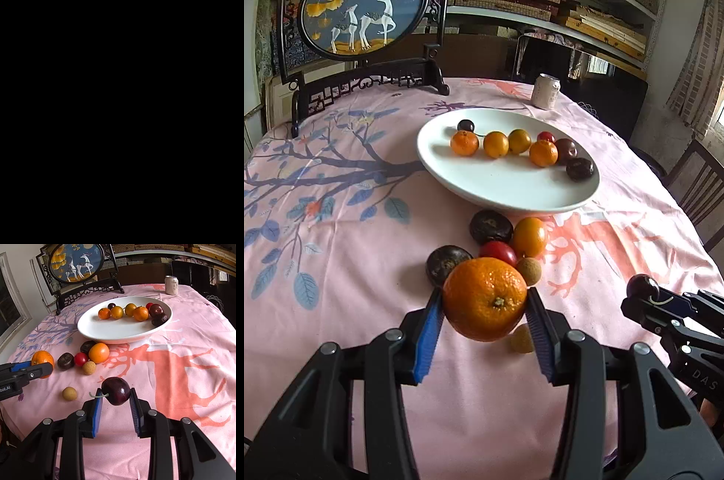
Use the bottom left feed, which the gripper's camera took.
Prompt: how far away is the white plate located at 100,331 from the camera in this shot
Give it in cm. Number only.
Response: 28.5

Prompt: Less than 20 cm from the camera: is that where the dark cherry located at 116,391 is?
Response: yes

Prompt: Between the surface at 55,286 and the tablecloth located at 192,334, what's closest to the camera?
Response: tablecloth located at 192,334

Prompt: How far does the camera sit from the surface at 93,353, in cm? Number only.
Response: 20.2

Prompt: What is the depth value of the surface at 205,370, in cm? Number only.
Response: 15.4

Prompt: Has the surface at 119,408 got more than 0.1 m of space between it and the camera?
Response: yes

